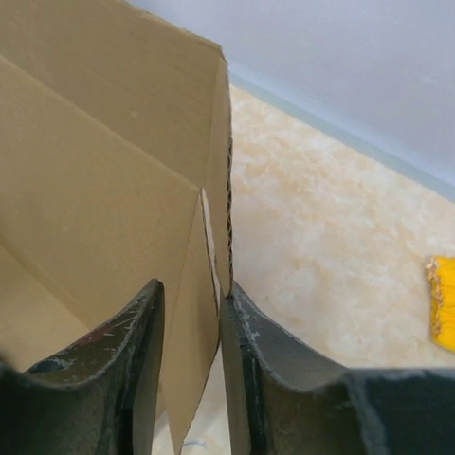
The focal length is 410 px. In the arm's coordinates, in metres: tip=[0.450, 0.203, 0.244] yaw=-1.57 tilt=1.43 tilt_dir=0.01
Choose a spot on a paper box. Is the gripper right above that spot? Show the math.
Paper box: at (38, 161)
Where the gripper would land: (205, 399)
Error right in the picture ≈ -0.092 m
Error up in the picture ≈ 0.098 m
Picture right, in the arm's axes = (cos(yaw), sin(yaw)) = (cos(-1.57), sin(-1.57)) = (0.001, -1.000)
Picture up, in the arm's axes = (-sin(yaw), cos(yaw)) = (1.000, 0.001)
Move = error right * picture right + error up * picture up = -0.092 * (0.001, -1.000) + 0.098 * (1.000, 0.001) = (0.098, 0.092) m
Goal = tip + move = (0.450, 0.203) + (0.098, 0.092) = (0.548, 0.295) m
Distance to move = sqrt(0.098^2 + 0.092^2) = 0.134 m
Lined up (within 0.02 m)? 0.134 >= 0.02, so no
